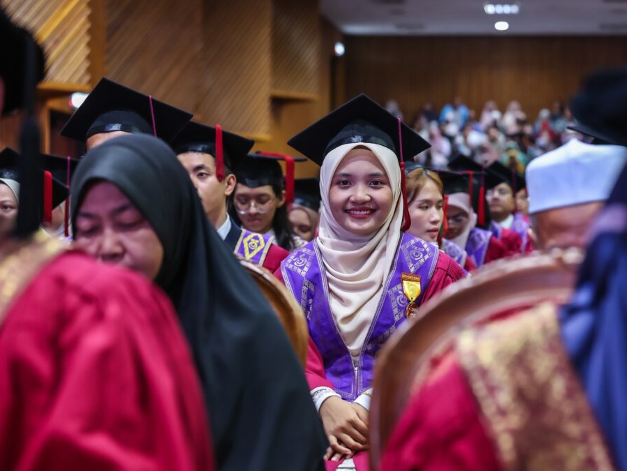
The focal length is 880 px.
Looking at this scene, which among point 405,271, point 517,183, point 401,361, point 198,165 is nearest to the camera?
point 401,361

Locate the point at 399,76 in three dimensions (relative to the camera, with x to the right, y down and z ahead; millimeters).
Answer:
(2282, -4212, 23210)

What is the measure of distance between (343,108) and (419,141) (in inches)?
18.2

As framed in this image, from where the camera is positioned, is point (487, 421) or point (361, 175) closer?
point (487, 421)

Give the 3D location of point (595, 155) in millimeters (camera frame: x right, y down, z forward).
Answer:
(802, -225, 2468)

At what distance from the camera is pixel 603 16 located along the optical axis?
2013 centimetres

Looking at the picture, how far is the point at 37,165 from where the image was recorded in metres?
1.62

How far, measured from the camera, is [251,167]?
6257 millimetres

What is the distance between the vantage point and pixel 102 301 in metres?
1.39

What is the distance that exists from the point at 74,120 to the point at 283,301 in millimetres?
1990

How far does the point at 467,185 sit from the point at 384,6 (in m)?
12.2

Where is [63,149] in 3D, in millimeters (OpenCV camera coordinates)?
(-2806, -961, 9920)

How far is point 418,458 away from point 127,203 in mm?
917

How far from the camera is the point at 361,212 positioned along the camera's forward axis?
4.00 metres

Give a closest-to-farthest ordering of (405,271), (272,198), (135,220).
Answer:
(135,220), (405,271), (272,198)

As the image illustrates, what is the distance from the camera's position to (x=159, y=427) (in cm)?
139

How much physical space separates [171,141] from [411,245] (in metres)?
1.35

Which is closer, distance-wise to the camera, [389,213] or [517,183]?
[389,213]

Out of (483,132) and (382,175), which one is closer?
(382,175)

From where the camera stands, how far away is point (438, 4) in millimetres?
18681

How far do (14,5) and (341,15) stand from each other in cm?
1291

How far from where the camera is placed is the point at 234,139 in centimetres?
494

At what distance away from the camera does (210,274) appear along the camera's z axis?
224 centimetres
